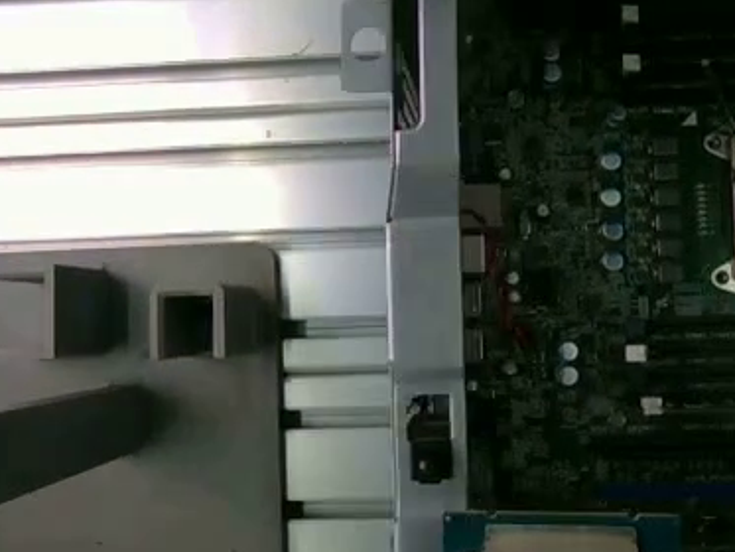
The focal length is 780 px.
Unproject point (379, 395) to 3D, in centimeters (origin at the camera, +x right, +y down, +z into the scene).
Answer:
(0.6, 5.2, 34.5)

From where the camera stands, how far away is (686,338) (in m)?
0.30

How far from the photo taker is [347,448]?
13.61 inches

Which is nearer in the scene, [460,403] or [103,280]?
[460,403]

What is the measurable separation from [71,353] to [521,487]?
0.628 feet

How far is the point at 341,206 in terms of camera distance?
351 millimetres

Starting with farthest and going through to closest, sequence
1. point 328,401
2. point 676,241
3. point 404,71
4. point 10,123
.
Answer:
point 10,123 → point 328,401 → point 676,241 → point 404,71

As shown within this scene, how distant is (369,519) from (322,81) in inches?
7.68

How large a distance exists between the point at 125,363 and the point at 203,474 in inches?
2.36

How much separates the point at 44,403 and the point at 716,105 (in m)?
0.28

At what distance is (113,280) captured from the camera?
1.184 ft

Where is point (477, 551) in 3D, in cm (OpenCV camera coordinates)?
(2.0, 5.0, 14.0)

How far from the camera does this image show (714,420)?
0.988ft

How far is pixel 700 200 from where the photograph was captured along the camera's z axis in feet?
1.00

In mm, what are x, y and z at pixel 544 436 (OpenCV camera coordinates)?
(72, 65, 313)

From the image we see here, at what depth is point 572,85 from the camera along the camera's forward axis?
0.32 meters

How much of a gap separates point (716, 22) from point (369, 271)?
180 mm

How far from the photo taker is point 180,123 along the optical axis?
1.198 ft

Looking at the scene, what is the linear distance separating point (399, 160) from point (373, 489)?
0.19 metres

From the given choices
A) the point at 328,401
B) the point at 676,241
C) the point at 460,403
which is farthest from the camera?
the point at 328,401

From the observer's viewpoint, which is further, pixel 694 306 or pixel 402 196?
pixel 694 306

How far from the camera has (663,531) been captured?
0.469ft

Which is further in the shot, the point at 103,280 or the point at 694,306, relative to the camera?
the point at 103,280
